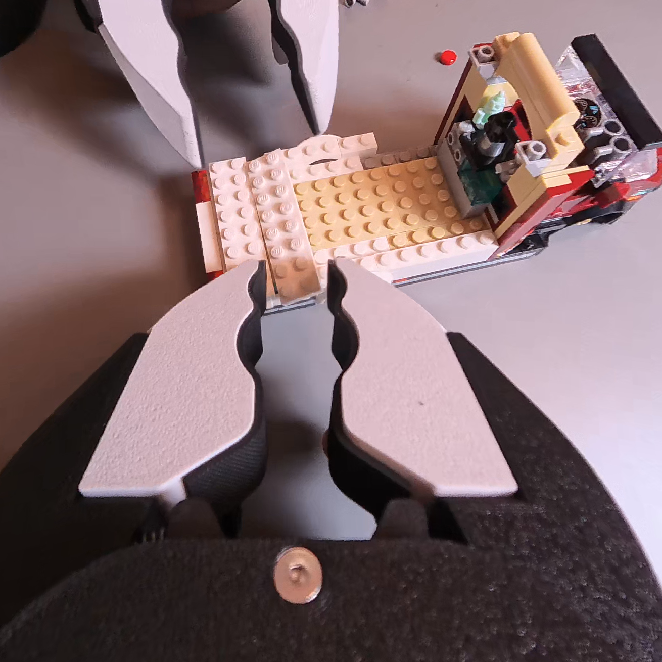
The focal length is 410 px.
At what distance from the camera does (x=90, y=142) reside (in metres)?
0.186

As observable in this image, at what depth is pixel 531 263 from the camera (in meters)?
0.183

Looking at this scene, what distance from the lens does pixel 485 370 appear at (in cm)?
8.8

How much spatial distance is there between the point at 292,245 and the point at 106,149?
0.380 feet

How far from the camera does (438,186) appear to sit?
16.9cm

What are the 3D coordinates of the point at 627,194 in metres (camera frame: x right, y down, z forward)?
(0.102, -0.049, 0.146)

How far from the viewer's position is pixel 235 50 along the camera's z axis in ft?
0.674

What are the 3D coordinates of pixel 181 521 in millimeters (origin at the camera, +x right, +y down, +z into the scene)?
(-22, 27, 60)

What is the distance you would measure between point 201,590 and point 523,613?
37 mm

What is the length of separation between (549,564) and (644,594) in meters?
0.011

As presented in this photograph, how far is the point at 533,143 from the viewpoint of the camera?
12.3 cm

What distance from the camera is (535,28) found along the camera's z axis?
8.64 inches

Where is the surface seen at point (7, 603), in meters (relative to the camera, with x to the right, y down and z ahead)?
(-0.040, 0.033, 0.051)

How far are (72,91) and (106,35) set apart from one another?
94 millimetres

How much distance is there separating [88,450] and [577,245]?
20.0cm

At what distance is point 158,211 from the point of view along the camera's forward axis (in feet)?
0.588

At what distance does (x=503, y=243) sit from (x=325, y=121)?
0.280 feet

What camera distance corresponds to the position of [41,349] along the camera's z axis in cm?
16.0
